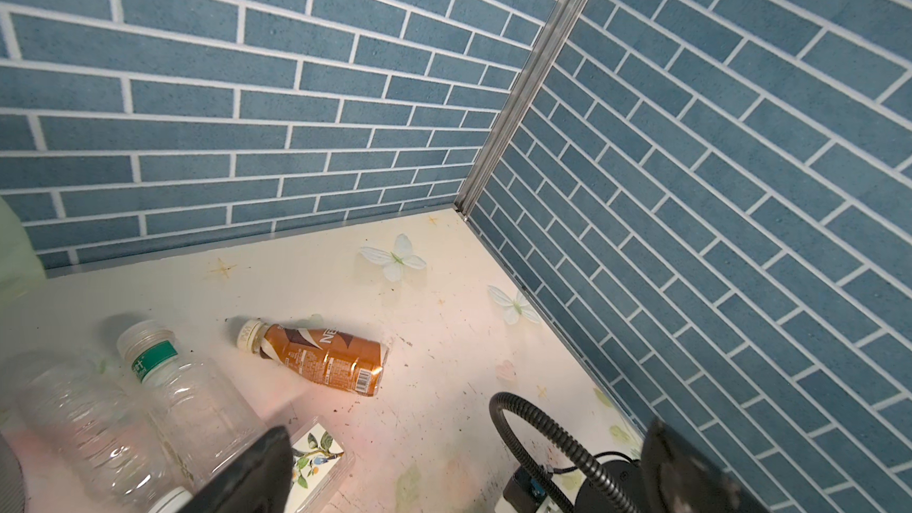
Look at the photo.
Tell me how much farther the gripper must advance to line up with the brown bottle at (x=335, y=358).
242 millimeters.
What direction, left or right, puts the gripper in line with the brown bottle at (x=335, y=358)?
Left.
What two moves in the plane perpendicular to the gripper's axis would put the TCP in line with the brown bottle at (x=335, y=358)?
Left: 142 millimeters, then down: 212 millimeters.
